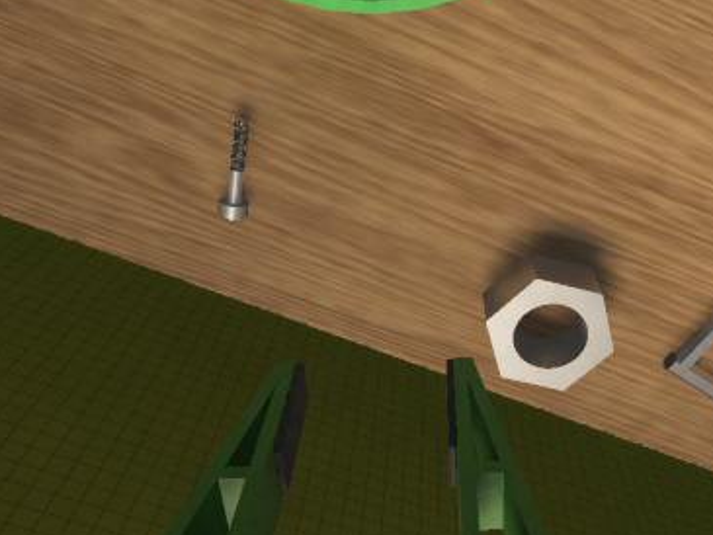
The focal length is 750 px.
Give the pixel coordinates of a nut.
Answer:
[559, 348]

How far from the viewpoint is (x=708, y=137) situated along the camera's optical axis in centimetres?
22.9

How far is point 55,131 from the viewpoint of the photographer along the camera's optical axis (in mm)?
250

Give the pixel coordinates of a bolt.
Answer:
(235, 186)

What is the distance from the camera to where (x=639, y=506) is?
676mm

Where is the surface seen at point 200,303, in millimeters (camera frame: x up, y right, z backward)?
(-34, -143, -712)

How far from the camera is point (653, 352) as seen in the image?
26.4cm

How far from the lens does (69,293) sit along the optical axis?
0.657 m

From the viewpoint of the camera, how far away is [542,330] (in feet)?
0.869

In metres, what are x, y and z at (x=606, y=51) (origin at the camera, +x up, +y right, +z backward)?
(0.065, 0.076, -0.221)

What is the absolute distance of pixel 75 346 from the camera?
0.602m

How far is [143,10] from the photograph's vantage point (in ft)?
0.757

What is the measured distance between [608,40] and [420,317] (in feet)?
0.366
